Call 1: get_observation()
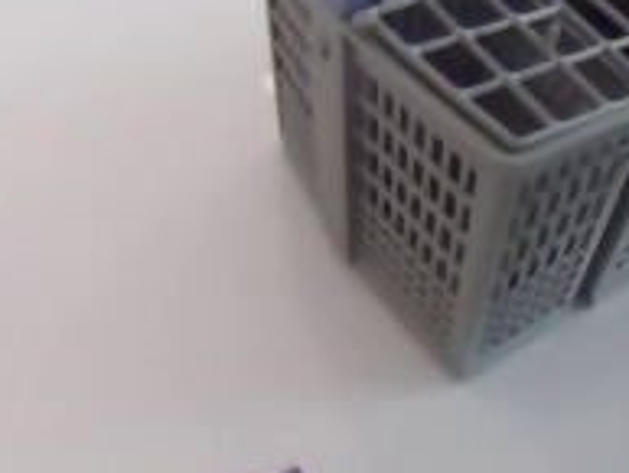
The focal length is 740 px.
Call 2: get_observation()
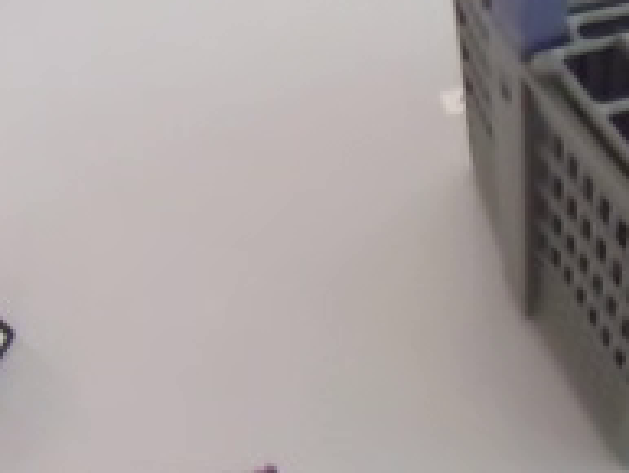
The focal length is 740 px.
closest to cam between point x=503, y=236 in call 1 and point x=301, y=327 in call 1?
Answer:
Point x=503, y=236 in call 1.
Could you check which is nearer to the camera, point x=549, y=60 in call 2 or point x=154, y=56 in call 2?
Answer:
Point x=549, y=60 in call 2.
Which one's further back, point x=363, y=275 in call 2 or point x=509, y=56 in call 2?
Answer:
Point x=363, y=275 in call 2.
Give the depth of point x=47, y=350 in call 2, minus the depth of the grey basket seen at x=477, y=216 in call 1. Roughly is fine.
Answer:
108 mm.
